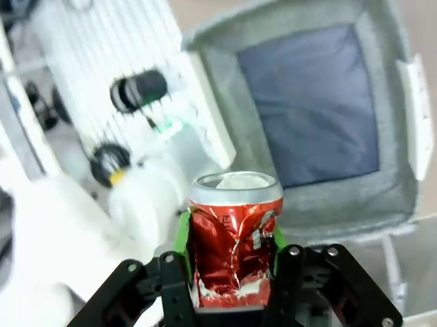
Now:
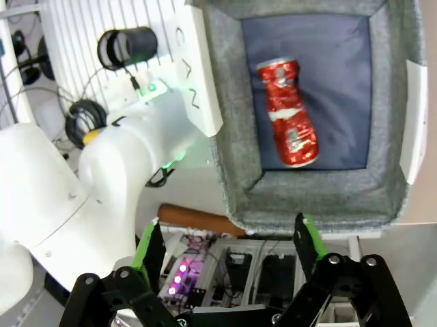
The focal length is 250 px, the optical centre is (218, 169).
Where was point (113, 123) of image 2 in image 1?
[137, 163]
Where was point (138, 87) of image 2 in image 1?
[155, 126]
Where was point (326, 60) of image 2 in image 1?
[323, 76]
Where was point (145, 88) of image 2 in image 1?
[161, 125]
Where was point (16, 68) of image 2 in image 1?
[34, 119]
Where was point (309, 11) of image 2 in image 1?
[298, 32]
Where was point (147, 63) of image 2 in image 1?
[159, 101]
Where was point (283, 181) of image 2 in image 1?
[303, 196]
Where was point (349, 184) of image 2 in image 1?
[365, 189]
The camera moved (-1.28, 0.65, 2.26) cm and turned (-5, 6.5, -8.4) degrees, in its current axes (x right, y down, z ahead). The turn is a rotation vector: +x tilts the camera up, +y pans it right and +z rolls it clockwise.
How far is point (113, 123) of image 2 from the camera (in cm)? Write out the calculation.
Match in image 1: (137, 163)
Lens distortion: too large to triangulate
Depth by eye: about 37.2 cm
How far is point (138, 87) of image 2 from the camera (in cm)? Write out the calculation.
Match in image 1: (155, 126)
Lens distortion: too large to triangulate
Depth by eye: about 47.3 cm
